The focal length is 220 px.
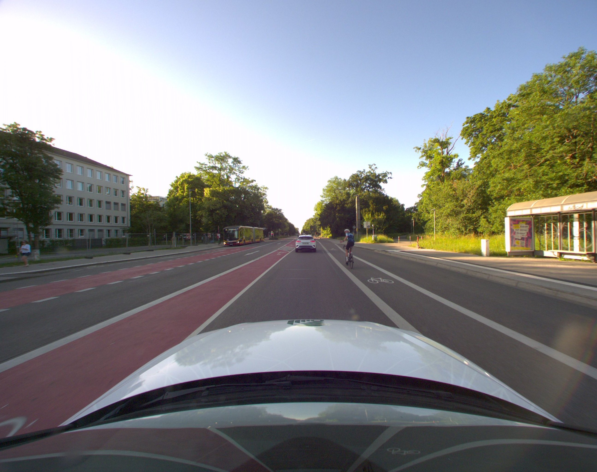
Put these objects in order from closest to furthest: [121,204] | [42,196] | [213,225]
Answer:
[42,196] < [213,225] < [121,204]

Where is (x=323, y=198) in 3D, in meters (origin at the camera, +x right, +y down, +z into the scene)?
(6.78, -12.09, 74.81)

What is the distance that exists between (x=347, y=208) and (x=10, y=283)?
6385cm

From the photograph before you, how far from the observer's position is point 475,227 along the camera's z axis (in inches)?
1025

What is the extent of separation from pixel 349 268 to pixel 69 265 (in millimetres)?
18060

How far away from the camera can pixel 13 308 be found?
5168 millimetres

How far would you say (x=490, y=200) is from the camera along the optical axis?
25.7m

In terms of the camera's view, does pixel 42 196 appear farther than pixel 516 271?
Yes

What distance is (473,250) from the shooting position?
14.8 m

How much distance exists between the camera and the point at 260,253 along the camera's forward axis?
1912 centimetres

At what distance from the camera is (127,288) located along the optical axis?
687 cm

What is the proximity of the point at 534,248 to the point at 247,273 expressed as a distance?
651 inches

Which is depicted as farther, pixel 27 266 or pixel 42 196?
pixel 42 196

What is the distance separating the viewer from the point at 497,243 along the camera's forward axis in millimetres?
15126

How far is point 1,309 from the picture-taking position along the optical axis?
5098mm

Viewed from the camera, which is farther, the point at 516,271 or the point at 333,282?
the point at 516,271

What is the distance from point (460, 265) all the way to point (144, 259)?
22.2 m

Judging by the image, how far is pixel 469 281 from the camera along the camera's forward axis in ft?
23.0

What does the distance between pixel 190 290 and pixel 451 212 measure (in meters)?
29.3

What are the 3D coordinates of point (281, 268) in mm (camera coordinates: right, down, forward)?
(-980, 1528, 10252)

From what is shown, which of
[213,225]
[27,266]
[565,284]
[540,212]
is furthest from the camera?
[213,225]

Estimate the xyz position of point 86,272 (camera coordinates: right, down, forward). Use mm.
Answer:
(-11257, 1963, 11606)

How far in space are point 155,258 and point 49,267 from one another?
667 cm
